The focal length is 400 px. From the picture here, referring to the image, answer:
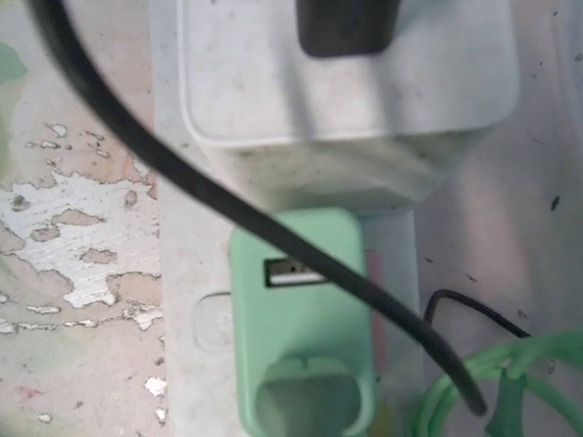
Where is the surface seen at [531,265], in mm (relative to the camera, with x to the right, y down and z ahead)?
(91, 17, 145)

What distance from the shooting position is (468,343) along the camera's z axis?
0.464 feet

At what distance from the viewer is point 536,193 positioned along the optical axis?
0.488 ft

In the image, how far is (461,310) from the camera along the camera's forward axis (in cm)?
14.4

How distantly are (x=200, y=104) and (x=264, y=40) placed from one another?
0.046 feet

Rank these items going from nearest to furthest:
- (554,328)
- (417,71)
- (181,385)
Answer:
(417,71) < (181,385) < (554,328)

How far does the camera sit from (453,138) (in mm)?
65

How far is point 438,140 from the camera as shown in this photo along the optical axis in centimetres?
6.6

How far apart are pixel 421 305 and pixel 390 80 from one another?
101 mm

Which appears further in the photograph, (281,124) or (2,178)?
(2,178)

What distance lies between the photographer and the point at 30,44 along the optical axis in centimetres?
16.4

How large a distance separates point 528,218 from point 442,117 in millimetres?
109

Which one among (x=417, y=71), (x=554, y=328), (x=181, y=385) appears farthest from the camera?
(x=554, y=328)

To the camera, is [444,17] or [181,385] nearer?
[444,17]

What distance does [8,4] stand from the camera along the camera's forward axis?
167 millimetres

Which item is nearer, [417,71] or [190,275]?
[417,71]

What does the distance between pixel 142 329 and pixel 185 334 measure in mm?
35

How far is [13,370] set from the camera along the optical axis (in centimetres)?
14.7

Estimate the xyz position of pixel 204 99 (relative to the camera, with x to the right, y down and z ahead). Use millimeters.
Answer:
(-14, -17, 67)

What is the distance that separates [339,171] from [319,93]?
0.017 meters

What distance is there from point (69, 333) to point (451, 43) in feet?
0.499

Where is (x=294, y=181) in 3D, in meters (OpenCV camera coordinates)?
(0.001, -0.006, 0.081)

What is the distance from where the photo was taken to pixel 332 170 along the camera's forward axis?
76mm
